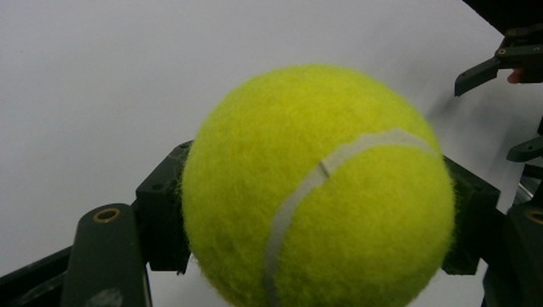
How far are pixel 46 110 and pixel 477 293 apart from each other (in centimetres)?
38.5

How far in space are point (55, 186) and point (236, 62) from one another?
17.1 cm

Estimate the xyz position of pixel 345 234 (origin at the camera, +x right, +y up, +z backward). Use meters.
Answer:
(0.010, -0.012, -0.039)

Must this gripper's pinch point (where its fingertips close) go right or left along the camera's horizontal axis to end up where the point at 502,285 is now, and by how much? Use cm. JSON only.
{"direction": "right", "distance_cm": 4.5}

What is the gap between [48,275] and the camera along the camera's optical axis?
6.3 centimetres

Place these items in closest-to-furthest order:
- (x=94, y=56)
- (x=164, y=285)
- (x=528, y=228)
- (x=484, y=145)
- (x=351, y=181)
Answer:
(x=351, y=181)
(x=528, y=228)
(x=164, y=285)
(x=94, y=56)
(x=484, y=145)

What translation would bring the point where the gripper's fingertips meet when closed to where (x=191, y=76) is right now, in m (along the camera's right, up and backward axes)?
(-0.079, 0.069, -0.128)

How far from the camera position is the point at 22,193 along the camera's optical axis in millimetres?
179

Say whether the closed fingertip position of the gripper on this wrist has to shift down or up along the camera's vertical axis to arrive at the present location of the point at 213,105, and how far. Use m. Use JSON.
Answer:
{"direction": "up", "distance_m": 0.043}

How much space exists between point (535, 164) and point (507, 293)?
0.369 metres

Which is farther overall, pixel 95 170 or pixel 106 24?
pixel 106 24

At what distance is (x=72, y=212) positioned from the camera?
0.183 meters

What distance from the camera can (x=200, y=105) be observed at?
0.765 feet

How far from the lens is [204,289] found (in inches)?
7.43

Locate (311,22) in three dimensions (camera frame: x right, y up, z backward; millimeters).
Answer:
(44, 143, -301)

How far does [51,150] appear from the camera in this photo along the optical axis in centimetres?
19.2

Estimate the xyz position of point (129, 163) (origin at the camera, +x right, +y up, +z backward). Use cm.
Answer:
(-10.4, -0.7, -20.3)

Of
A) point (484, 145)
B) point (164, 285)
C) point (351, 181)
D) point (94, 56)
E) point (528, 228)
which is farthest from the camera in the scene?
point (484, 145)

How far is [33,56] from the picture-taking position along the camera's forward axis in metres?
0.208

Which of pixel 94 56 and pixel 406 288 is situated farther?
pixel 94 56

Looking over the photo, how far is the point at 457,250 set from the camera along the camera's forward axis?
0.246 feet

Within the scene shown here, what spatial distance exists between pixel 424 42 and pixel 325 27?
135mm

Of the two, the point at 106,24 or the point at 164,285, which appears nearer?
the point at 164,285

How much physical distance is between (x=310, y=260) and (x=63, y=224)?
201 mm

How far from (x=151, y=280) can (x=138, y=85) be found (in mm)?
148

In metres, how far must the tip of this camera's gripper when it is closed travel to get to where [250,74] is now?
0.167

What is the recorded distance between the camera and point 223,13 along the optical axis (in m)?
0.271
